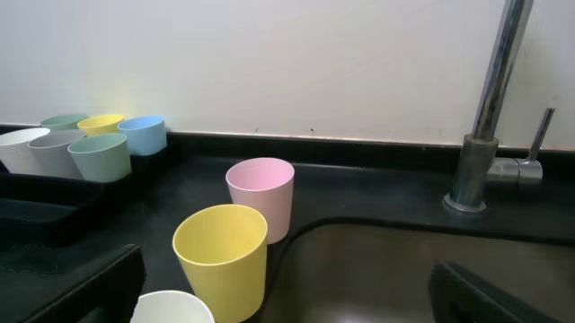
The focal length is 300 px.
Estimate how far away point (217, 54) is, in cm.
48.6
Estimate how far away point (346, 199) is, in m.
0.42
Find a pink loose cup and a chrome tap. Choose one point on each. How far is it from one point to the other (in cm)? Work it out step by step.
Pink loose cup: at (260, 197), depth ≈ 30.0 cm
Chrome tap: at (490, 107), depth ≈ 34.8 cm
Difference in the image plane ≈ 28.9 cm
Depth difference = 34.8 − 30.0 = 4.8 cm
Total distance = √(difference in the image plane² + depth difference²) = √(28.9² + 4.8²) = 29.3 cm
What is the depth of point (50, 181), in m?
0.43
